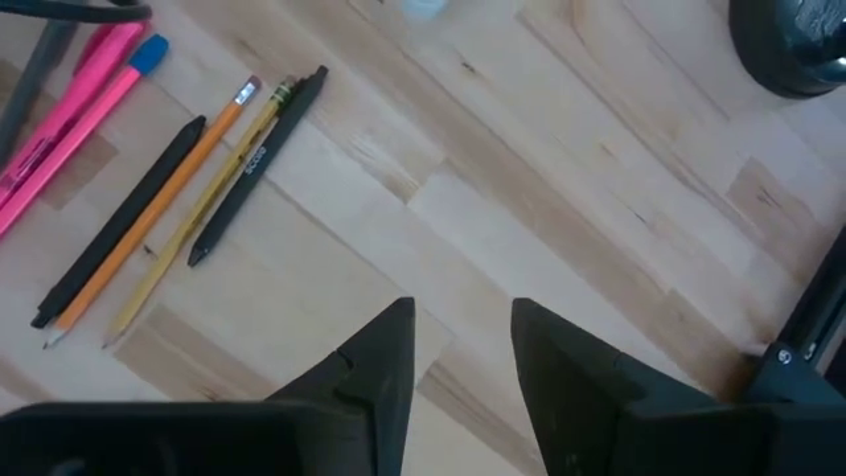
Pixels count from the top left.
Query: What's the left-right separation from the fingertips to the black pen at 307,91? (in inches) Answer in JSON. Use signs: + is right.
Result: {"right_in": -3.3}
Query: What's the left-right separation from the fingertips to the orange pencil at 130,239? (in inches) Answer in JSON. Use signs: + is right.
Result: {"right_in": -7.0}
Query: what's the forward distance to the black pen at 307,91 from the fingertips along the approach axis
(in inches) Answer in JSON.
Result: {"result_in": 7.3}
